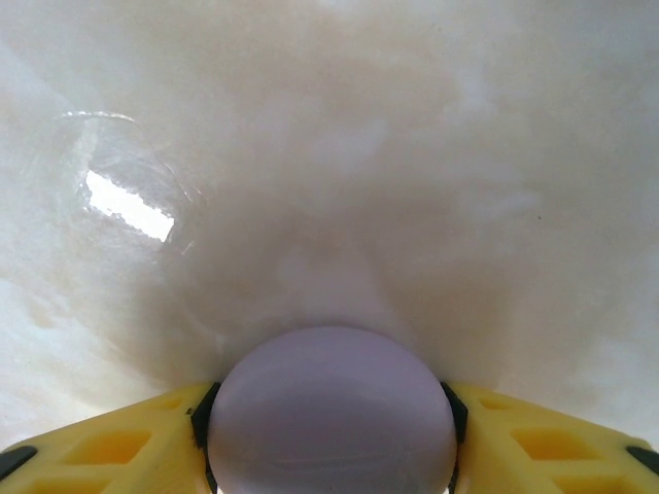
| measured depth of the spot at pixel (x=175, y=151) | 0.07 m |
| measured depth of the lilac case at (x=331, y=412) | 0.07 m |
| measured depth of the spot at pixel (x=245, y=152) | 0.07 m |
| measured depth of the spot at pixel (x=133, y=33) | 0.06 m |
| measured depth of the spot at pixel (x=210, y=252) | 0.08 m |
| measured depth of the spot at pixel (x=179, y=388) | 0.08 m |
